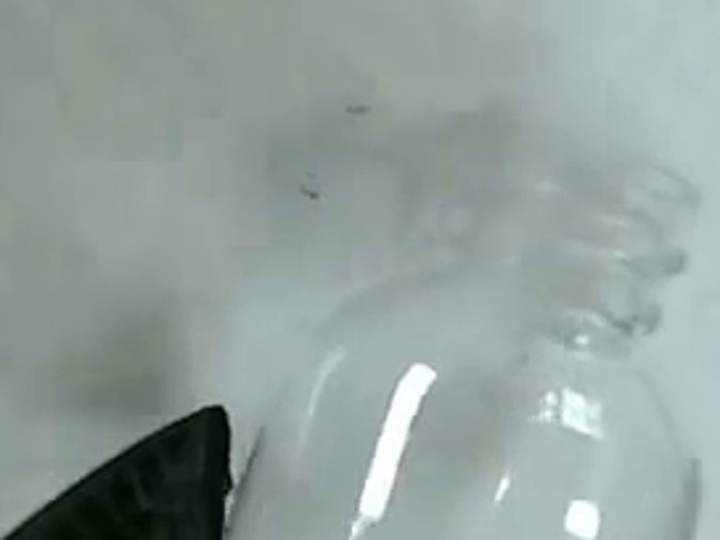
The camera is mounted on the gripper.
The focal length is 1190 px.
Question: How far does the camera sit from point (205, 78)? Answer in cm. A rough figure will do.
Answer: It's about 12 centimeters away.

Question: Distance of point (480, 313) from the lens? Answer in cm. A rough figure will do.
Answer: It's roughly 14 centimeters from the lens.

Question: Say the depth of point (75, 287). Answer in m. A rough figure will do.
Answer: Point (75, 287) sits about 0.12 meters away.

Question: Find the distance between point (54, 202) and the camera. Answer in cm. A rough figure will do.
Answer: It's 12 centimeters away.

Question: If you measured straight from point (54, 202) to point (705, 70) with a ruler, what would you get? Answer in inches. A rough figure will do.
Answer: Estimated: 3 inches.

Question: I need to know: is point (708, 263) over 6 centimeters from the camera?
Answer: Yep

